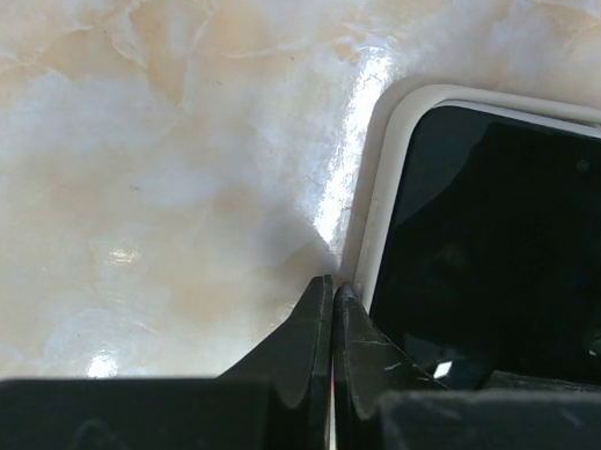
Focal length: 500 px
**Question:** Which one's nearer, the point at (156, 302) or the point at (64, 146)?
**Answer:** The point at (64, 146) is nearer.

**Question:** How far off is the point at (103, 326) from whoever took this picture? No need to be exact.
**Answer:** Maybe 140 mm.

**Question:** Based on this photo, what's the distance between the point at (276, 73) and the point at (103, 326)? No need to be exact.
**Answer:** Looks like 83 mm.

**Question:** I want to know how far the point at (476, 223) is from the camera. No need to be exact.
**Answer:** Close to 137 mm.

